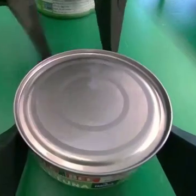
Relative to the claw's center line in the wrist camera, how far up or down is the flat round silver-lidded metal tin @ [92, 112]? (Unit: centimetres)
2cm up
